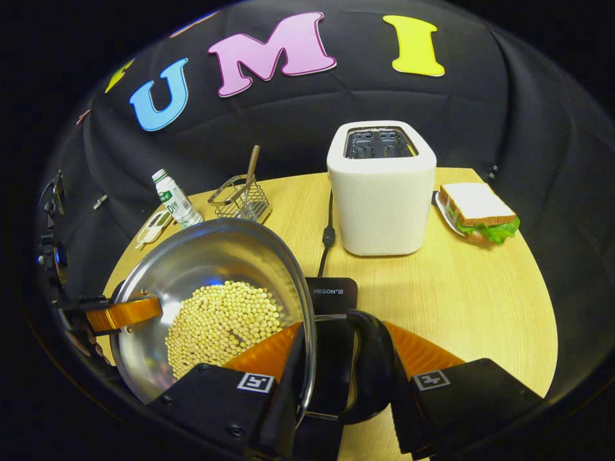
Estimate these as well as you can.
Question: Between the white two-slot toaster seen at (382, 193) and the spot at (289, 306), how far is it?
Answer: About 155 mm.

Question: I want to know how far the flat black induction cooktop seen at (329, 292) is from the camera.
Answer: About 217 mm.

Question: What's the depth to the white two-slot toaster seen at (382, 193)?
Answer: About 202 mm.

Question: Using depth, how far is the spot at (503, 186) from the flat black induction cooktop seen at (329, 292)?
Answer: About 817 mm.

